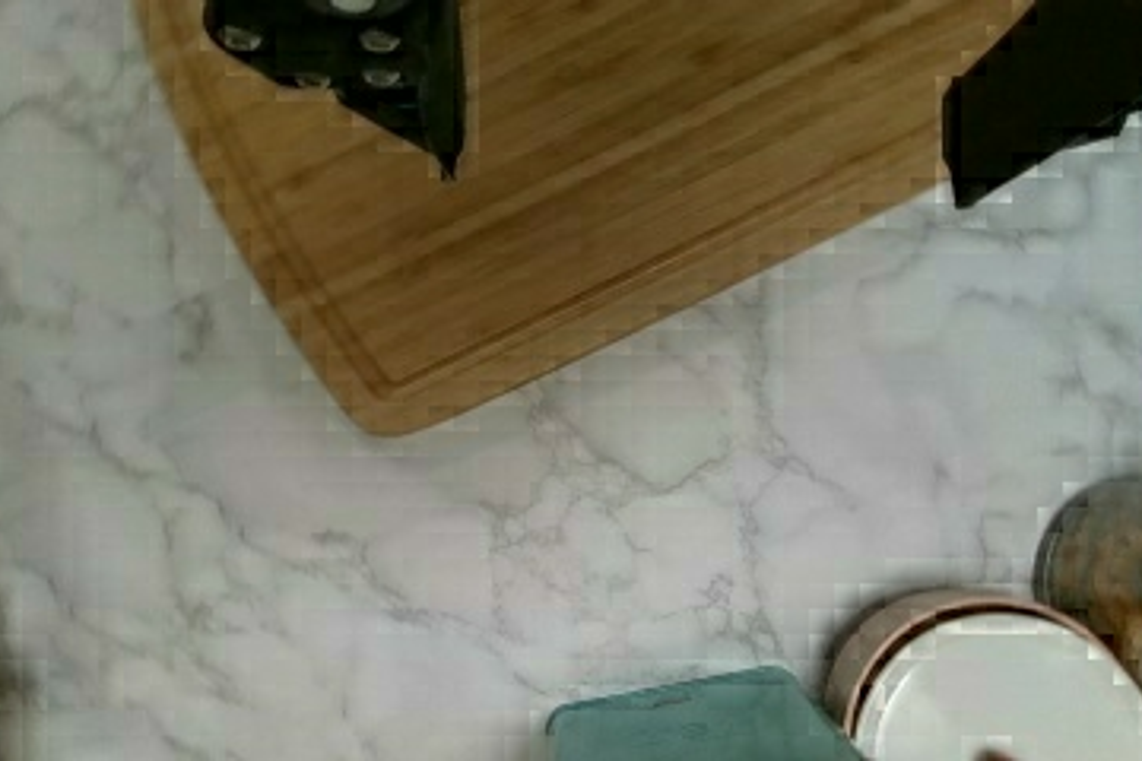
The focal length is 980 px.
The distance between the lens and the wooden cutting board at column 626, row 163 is 42.9 centimeters.
